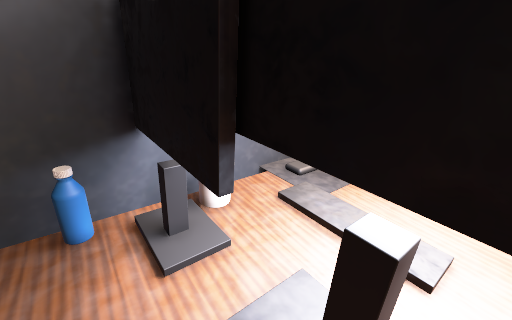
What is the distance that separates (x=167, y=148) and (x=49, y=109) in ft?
0.993

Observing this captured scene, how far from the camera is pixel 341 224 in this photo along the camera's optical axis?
0.656 metres

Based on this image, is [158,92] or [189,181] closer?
[158,92]

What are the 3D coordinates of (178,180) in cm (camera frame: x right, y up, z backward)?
(-17.2, -4.5, -54.0)

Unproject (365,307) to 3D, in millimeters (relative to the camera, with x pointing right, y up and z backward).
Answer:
(102, -137, -227)

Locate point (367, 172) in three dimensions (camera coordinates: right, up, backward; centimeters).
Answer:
(9.6, -1.1, -20.9)

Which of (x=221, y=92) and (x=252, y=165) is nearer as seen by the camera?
(x=221, y=92)

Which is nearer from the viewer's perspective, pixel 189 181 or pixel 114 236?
pixel 114 236

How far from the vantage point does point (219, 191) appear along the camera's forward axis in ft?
1.167

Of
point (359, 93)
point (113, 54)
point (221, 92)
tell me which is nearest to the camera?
point (359, 93)

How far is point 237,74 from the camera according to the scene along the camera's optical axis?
0.326 metres

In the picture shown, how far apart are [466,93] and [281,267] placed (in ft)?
1.573

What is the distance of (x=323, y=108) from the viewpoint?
231mm

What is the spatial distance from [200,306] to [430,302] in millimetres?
442

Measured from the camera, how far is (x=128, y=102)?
2.110 ft

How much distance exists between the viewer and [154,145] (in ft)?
2.375

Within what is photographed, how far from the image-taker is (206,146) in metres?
0.356

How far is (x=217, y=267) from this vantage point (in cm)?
52.4

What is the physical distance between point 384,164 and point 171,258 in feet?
1.541

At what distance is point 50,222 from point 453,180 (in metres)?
0.814

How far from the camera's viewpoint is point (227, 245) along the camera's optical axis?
578 mm

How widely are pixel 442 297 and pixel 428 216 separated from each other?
1.507 ft

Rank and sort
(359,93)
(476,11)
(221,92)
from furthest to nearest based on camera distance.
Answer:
(221,92) > (359,93) > (476,11)
